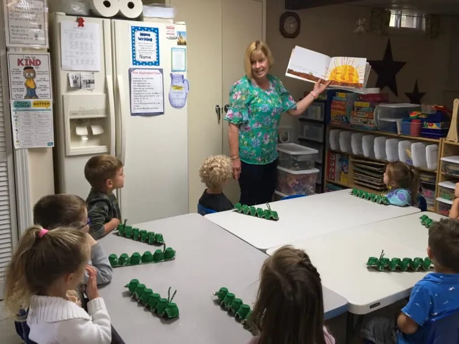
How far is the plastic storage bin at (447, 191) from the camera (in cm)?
338.3
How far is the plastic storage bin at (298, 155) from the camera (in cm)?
404.7
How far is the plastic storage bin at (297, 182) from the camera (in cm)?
398.2
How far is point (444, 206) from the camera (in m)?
3.438
